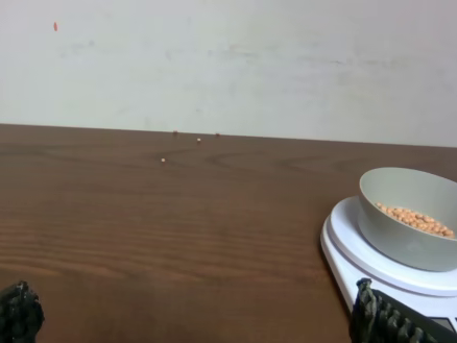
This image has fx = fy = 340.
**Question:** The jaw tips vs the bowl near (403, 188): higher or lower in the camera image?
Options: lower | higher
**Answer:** lower

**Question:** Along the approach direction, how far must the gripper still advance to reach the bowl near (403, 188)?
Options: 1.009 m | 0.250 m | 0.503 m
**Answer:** 0.250 m

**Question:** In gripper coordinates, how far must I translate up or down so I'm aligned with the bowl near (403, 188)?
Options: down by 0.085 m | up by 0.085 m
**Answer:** down by 0.085 m

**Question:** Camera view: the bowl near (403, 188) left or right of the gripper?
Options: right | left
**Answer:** right

